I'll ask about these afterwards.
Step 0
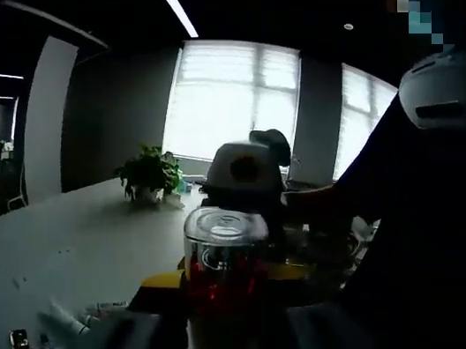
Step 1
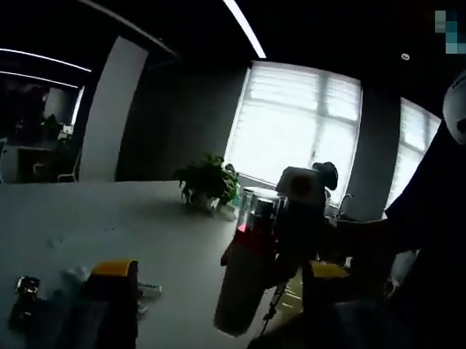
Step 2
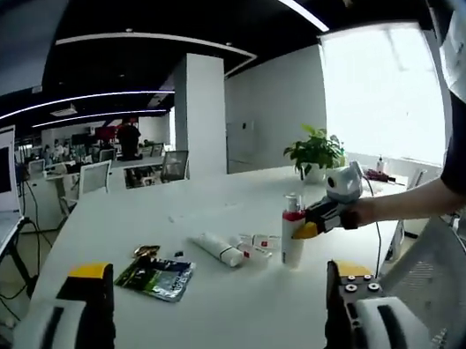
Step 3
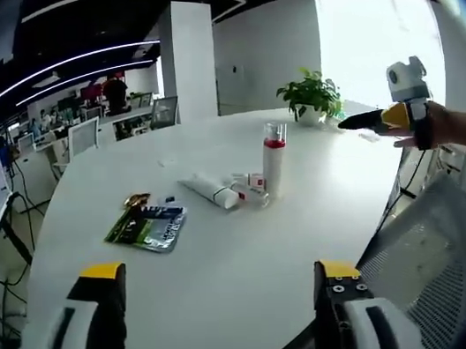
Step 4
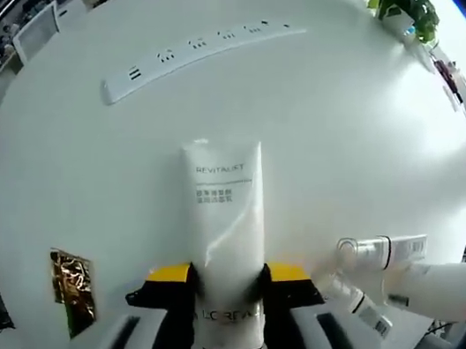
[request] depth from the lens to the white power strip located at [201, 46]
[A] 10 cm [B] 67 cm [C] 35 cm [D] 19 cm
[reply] D
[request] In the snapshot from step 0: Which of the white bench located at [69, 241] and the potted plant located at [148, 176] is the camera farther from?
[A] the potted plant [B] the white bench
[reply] A
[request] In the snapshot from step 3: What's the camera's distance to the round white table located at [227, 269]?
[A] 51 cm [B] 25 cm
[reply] B
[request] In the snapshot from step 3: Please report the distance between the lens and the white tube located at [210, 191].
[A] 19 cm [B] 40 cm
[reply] B
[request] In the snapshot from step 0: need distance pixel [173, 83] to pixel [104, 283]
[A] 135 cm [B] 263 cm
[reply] B
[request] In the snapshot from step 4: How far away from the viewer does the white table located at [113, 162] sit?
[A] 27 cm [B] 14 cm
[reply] B
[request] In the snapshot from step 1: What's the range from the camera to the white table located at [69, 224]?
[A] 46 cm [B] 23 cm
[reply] A
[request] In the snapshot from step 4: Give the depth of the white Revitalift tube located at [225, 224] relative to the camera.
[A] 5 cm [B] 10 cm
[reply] B
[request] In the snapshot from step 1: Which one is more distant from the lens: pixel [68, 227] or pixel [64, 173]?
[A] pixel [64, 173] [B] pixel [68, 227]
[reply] A
